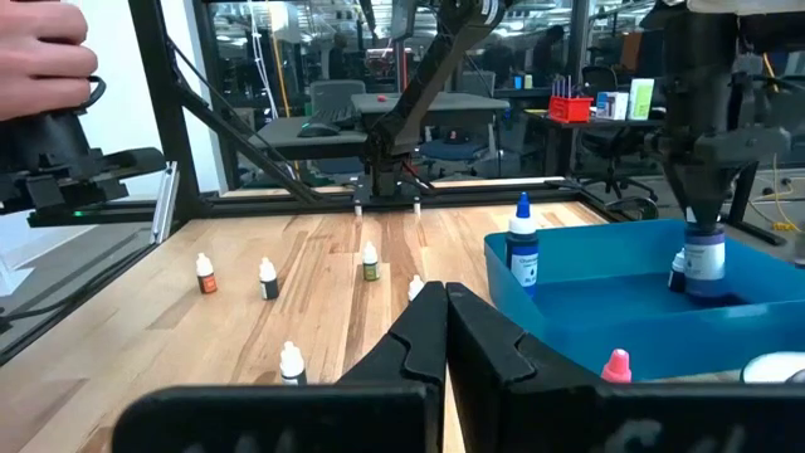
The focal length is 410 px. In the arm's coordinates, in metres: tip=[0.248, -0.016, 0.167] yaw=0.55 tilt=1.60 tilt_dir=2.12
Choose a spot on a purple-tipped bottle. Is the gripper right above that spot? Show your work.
Purple-tipped bottle: pixel (702, 257)
Spot straight below the gripper: below the picture
Error right in the picture ≈ 0.281 m
Error up in the picture ≈ 0.273 m
Picture right, in the arm's axes = (cos(yaw), sin(yaw)) = (cos(0.55), sin(0.55)) = (0.853, 0.523)
Picture up, in the arm's axes = (-sin(yaw), cos(yaw)) = (-0.523, 0.853)
Move = error right × picture right + error up × picture up = 0.281 × (0.853, 0.523) + 0.273 × (-0.523, 0.853) = (0.097, 0.380) m
New position = tip + move = (0.248, -0.016) + (0.097, 0.380) = (0.345, 0.364) m
Distance to move = √(0.097² + 0.380²) = 0.392 m
Lined up (within 0.02 m)? 0.392 ≥ 0.02, so no
